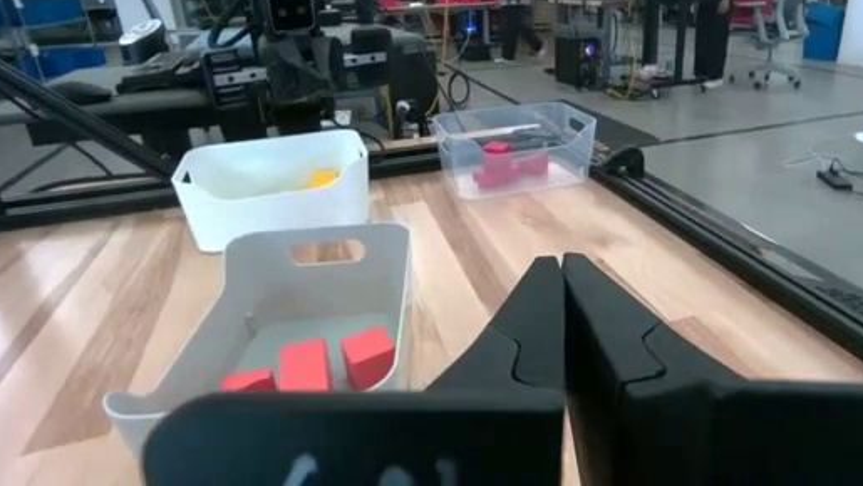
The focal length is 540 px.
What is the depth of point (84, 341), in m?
0.425
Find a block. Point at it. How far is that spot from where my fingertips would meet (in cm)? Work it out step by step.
Where the fingertips would meet: at (554, 279), depth: about 10.9 cm
Block: at (305, 376), depth: about 33.1 cm
Ahead = object depth - fingertip depth = 33.1 - 10.9 = 22.2 cm
Right of the fingertips: about -13.1 cm
Down from the fingertips: about 9.7 cm
Distance = sqrt(ahead^2 + right^2 + down^2) = sqrt(22.2^2 + (-13.1)^2 + 9.7^2) = 27.5 cm
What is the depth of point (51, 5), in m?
4.190
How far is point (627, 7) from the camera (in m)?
4.713
